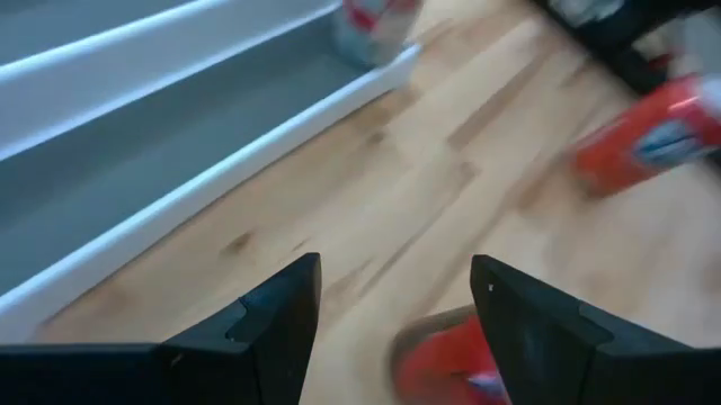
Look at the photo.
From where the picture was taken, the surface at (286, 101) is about 25.5cm away.
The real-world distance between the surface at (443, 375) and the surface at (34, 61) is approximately 24.7cm.
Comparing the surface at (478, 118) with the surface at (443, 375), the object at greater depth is the surface at (478, 118).
